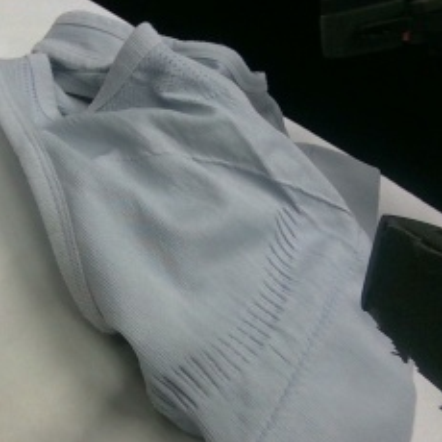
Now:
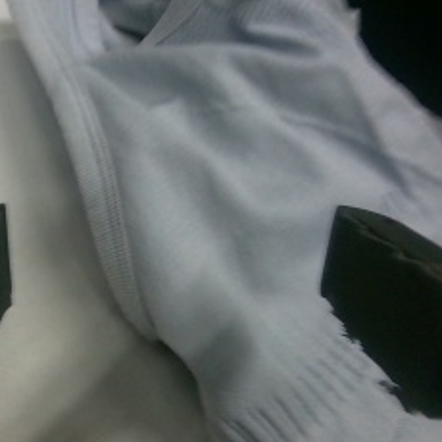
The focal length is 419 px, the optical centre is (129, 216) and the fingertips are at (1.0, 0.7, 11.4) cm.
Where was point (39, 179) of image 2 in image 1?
[11, 219]
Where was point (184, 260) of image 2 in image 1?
[123, 268]
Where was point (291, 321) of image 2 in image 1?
[208, 308]
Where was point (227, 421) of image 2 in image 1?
[158, 377]
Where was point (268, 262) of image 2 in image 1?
[188, 265]
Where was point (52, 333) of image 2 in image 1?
[28, 336]
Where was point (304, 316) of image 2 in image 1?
[219, 304]
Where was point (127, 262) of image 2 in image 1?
[80, 270]
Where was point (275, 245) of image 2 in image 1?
[192, 252]
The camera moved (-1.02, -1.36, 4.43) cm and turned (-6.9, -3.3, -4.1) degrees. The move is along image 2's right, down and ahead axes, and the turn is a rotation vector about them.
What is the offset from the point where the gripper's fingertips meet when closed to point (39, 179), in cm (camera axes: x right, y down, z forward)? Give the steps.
In image 1: (11, 219)
Lens distortion: small
With the camera's turn undone = (11, 219) rotated by (6.9, 3.3, 4.1) degrees = (38, 161)
Shift in y = 161 - 179 = -18 px
Pixels from centre = 161 - 216 = -55 px
Depth = (focal length · move down - pixels from centre · move ahead) / shift = (419 · (-1.36) - (-55) · 4.43) / (-18) = (-569.84 - (-243.65)) / (-18) = -326.19 / (-18) = 18.1 cm
Right of the camera = (x - centre x) · depth / focal length = (39 - 129) · 18.1 / 419 = -3.9 cm
Down from the camera = (y - centre y) · depth / focal length = (179 - 216) · 18.1 / 419 = -1.6 cm
From the fingertips = (right, down, depth) - fingertips = (-3.9, -1.6, 18.1) - (1.0, 0.7, 11.4) = (-4.9, -2.3, 6.7) cm
Is that point where the fingertips would close? no
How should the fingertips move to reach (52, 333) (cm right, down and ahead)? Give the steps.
In image 1: (28, 336)
Lens distortion: small
With the camera's turn undone = (28, 336) rotated by (6.9, 3.3, 4.1) degrees = (49, 276)
Shift in y = 276 - 333 = -57 px
Pixels from centre = 276 - 216 = 60 px
Depth = (focal length · move down - pixels from centre · move ahead) / shift = (419 · (-1.36) - 60 · 4.43) / (-57) = (-569.84 - 265.8) / (-57) = -835.64 / (-57) = 14.7 cm
Right of the camera = (x - centre x) · depth / focal length = (52 - 129) · 14.7 / 419 = -2.7 cm
Down from the camera = (y - centre y) · depth / focal length = (333 - 216) · 14.7 / 419 = 4.1 cm
From the fingertips = (right, down, depth) - fingertips = (-2.7, 4.1, 14.7) - (1.0, 0.7, 11.4) = (-3.7, 3.4, 3.3) cm
Is that point where the fingertips would close? no
